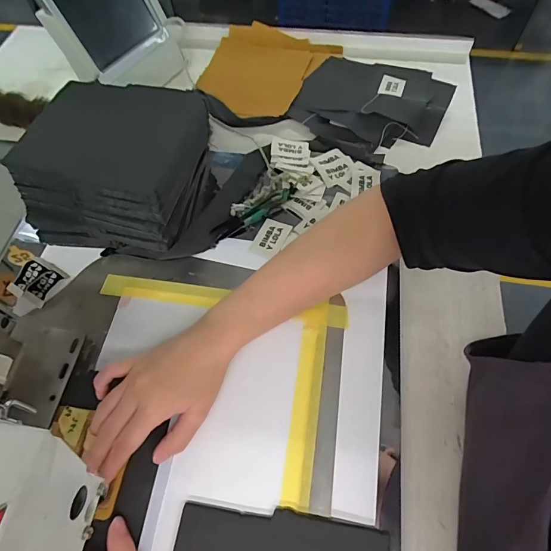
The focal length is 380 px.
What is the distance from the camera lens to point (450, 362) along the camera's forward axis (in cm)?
39.2

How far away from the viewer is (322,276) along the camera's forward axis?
0.343m

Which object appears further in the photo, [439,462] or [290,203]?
[290,203]

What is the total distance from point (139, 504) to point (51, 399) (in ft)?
0.410

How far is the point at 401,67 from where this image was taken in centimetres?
63.1

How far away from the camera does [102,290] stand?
1.374ft

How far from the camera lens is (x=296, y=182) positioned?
1.543ft

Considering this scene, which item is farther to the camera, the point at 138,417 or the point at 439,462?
the point at 439,462

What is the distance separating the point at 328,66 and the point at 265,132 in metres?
0.163

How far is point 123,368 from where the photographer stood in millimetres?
350

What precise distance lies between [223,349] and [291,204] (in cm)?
20.3

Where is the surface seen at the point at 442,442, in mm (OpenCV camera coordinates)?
(155, 155, 357)

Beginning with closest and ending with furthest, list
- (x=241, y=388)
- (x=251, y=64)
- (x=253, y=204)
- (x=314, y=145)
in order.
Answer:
(x=241, y=388) → (x=253, y=204) → (x=314, y=145) → (x=251, y=64)

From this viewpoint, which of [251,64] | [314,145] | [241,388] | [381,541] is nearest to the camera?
[381,541]

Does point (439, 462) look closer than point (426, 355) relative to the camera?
Yes

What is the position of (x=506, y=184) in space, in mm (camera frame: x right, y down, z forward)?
(157, -62, 261)

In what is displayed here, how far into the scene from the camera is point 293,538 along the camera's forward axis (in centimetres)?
30.4

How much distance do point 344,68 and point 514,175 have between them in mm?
441

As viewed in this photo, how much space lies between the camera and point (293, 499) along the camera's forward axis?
322 millimetres

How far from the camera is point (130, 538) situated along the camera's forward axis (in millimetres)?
305

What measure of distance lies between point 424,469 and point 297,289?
20.1 cm

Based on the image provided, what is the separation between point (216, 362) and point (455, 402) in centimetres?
23.6

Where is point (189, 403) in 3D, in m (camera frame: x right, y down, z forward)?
(-0.074, 0.110, 0.330)
